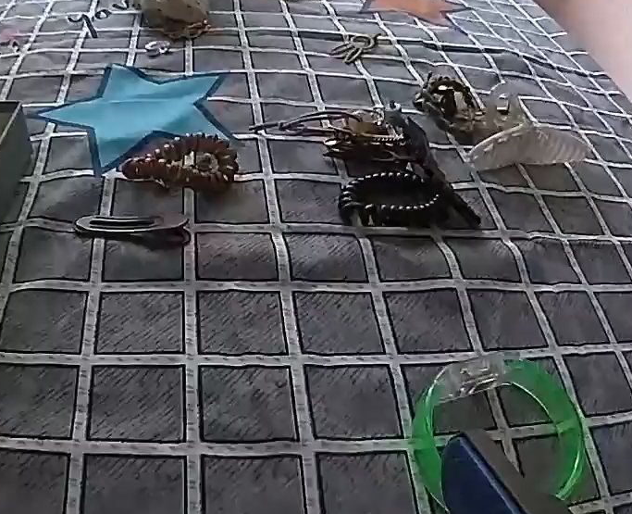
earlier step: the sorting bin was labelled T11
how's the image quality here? it's a bit soft and grainy, but the main shapes are still easy to make out.
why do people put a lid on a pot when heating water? it keeps the heat in so the water boils faster.
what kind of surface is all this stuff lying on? dark grey fabric with a pale grid pattern
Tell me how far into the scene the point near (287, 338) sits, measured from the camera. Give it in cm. 24.0
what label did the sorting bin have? T11
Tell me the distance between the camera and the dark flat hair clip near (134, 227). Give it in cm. 26.2
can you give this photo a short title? hair accessories on a checked cloth
